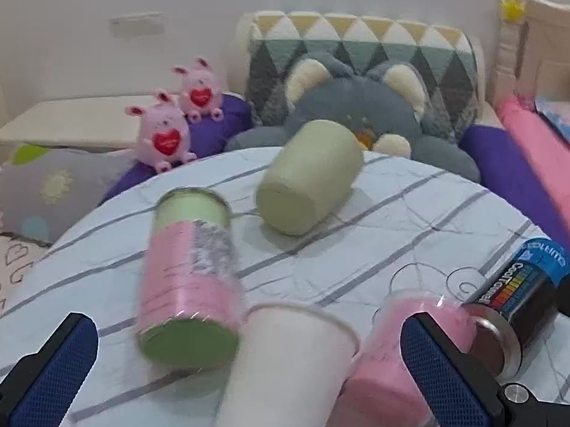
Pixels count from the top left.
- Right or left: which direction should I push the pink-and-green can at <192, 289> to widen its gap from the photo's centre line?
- left
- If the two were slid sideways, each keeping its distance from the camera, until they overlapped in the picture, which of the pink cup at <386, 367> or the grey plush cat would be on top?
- the pink cup
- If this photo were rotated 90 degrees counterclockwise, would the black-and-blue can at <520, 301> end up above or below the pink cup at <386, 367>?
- above
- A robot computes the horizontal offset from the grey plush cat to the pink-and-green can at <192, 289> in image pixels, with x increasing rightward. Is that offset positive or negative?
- negative
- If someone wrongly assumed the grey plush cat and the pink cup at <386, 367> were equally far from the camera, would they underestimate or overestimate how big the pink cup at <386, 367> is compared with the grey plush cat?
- overestimate
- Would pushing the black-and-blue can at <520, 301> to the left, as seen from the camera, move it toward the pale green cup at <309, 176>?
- yes
